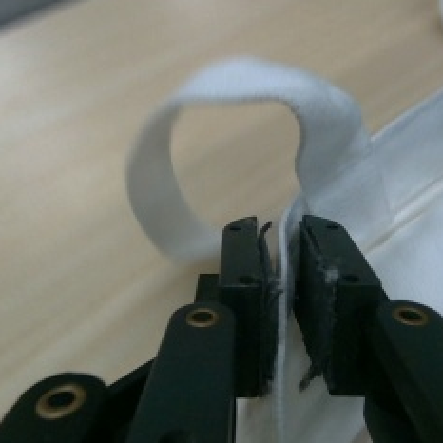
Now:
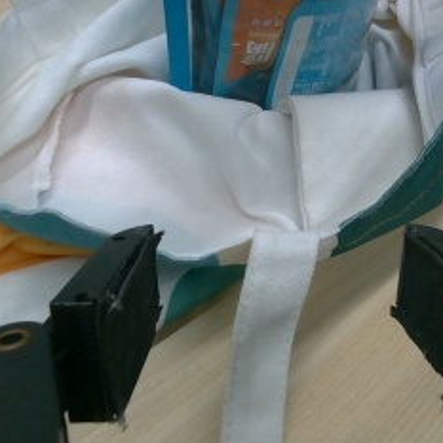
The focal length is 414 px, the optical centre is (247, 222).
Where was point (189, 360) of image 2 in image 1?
out of view
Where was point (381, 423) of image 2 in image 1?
out of view
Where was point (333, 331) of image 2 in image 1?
out of view
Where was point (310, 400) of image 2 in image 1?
out of view
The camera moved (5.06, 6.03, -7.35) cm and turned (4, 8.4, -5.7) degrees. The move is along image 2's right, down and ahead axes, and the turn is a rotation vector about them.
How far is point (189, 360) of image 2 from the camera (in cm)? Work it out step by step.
Match in image 1: out of view, so can't triangulate
Depth: about 16.5 cm
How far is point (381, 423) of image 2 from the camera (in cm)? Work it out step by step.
Match in image 1: out of view, so can't triangulate
Depth: about 15.7 cm
